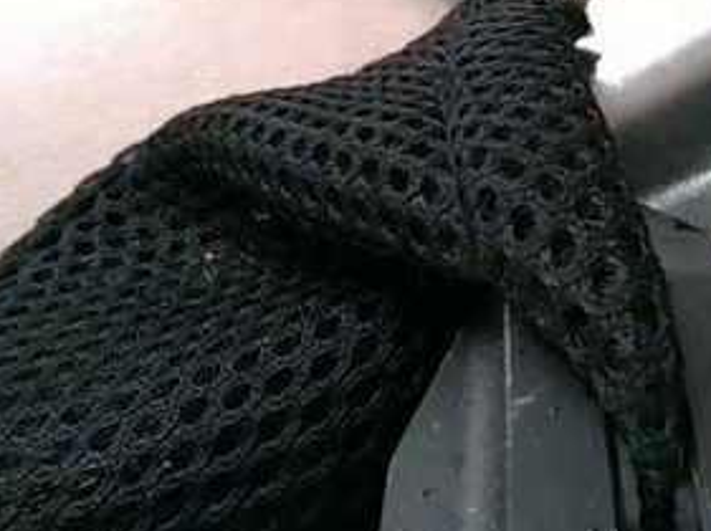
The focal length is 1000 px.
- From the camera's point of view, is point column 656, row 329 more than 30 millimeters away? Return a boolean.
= True
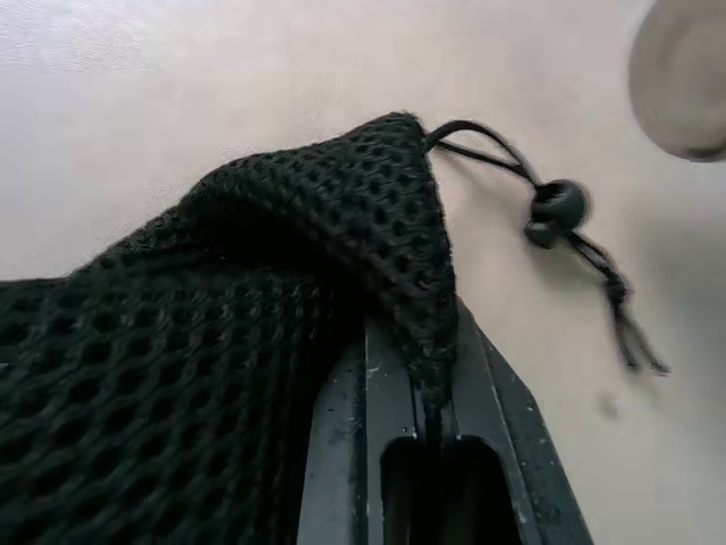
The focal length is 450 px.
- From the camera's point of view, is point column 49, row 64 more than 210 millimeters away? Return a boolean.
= False
